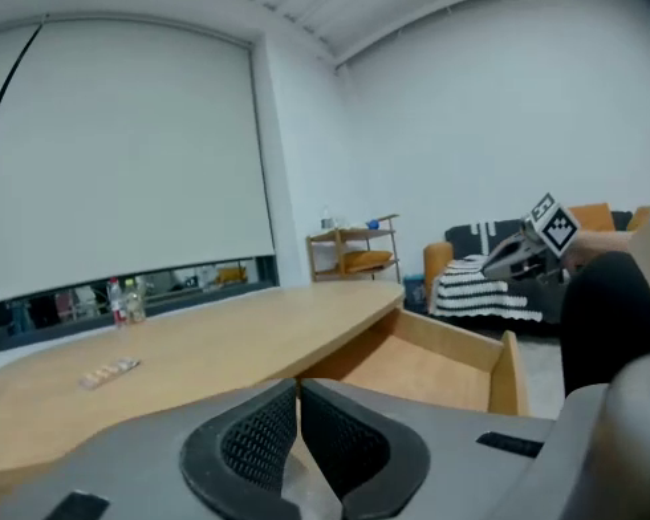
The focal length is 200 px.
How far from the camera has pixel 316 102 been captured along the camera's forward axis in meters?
1.535

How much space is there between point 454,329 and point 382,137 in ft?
6.476

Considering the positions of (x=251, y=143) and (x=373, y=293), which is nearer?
(x=373, y=293)

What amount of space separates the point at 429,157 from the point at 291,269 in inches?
58.98

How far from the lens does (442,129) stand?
4.860ft

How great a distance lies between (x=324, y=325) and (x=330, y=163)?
154.3 centimetres

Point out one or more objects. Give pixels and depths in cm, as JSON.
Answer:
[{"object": "drawer", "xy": [427, 368], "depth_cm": 33.4}, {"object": "tabletop", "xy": [169, 368], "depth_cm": 17.1}]

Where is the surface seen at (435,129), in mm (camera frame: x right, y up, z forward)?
(966, 1117, 1513)

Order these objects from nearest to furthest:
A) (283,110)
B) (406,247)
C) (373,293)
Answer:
1. (373,293)
2. (283,110)
3. (406,247)

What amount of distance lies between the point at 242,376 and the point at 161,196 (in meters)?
1.097

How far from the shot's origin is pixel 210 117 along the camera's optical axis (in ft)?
3.420

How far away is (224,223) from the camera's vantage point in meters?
1.087

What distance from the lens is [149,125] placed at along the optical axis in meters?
0.757

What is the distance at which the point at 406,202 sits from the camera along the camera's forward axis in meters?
1.767

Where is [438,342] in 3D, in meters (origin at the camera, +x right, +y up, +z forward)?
(0.241, -0.166, 0.380)

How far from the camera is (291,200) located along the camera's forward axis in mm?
1212

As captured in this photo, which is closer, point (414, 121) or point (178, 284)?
point (178, 284)

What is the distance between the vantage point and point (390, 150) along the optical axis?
1.783m
